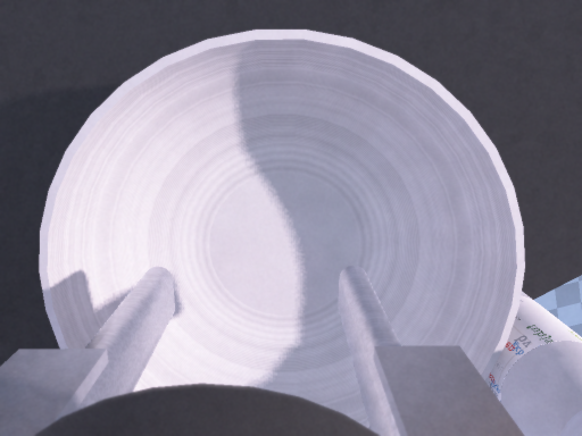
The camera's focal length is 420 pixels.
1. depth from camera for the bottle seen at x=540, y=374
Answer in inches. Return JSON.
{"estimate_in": 6.0}
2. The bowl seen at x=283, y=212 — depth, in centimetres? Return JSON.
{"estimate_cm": 20.2}
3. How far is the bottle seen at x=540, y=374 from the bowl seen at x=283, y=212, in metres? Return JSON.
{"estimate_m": 0.122}
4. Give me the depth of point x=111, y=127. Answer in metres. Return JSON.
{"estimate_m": 0.154}
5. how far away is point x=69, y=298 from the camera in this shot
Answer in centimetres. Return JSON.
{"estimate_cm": 16.9}
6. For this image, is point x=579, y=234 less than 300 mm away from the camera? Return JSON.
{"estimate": true}
